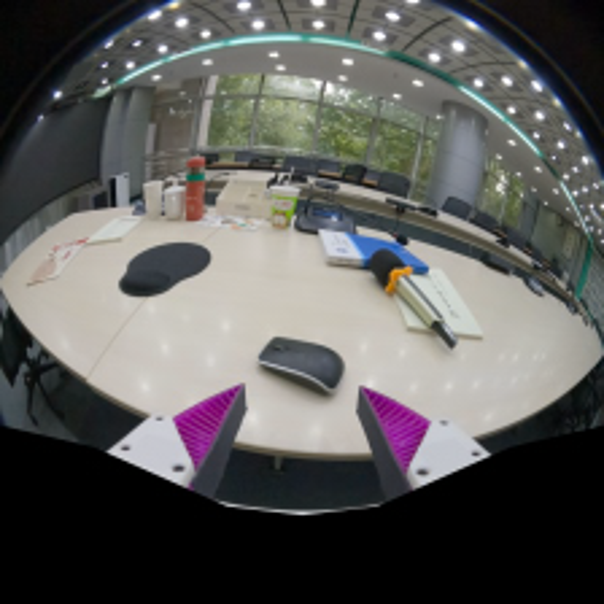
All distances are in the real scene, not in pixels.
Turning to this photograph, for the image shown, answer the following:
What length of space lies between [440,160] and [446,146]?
317 millimetres

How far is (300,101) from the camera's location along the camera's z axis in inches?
147.14

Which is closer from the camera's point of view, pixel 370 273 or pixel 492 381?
pixel 492 381

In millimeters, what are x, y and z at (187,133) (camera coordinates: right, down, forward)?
(-2629, -3834, 3834)

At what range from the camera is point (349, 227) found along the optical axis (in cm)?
75.6

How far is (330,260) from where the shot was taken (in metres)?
0.56

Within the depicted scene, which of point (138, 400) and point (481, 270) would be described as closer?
point (138, 400)

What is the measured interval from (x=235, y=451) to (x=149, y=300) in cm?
79.0

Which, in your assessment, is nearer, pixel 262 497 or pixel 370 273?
pixel 370 273

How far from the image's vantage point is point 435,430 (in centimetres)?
8.6

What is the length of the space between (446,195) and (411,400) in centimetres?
422.8

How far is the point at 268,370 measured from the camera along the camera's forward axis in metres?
0.29

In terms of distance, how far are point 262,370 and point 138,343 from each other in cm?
18.8

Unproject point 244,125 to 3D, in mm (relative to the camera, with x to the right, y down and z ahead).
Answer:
(-1298, -3909, 4025)

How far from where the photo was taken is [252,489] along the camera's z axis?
684 mm

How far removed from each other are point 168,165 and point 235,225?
5.47 metres

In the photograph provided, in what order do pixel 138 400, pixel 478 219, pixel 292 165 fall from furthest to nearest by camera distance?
pixel 478 219, pixel 292 165, pixel 138 400

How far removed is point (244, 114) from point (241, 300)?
217.68 inches

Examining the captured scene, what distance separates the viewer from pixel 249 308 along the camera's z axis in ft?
1.26

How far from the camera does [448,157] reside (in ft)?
9.46

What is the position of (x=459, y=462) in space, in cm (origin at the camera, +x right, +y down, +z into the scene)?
(6.1, 6.2, 5.7)

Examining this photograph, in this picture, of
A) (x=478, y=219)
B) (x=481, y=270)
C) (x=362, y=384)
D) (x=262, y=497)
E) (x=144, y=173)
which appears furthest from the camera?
(x=144, y=173)

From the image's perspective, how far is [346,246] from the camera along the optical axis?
61.2 cm
